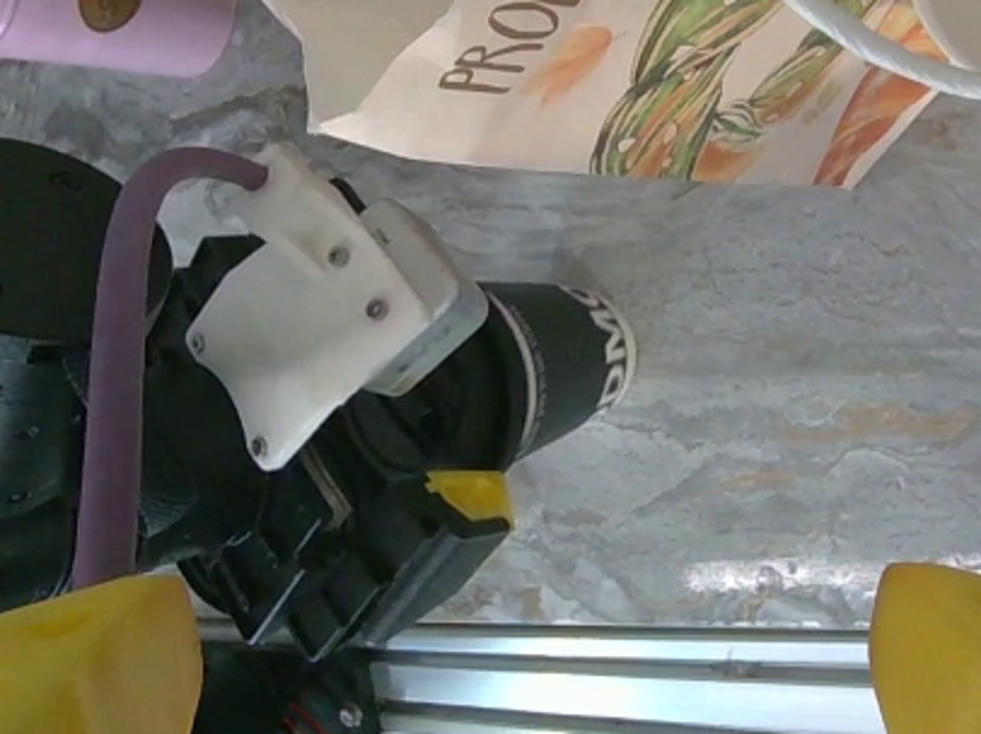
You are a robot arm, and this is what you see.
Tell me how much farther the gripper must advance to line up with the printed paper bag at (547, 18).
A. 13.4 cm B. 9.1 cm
B. 9.1 cm
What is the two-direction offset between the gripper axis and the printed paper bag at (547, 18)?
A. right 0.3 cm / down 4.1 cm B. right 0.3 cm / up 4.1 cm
B. right 0.3 cm / up 4.1 cm
